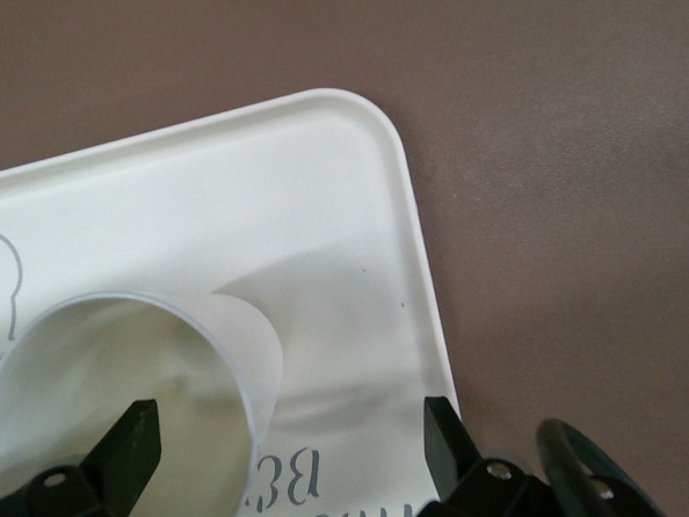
If this photo were cropped to just its right half, would most of the cup near 203,355 survive the crop?
Answer:
no
If the cup near 203,355 were slid right in the camera's view with the gripper held still, would the two get closer?
Answer:
yes
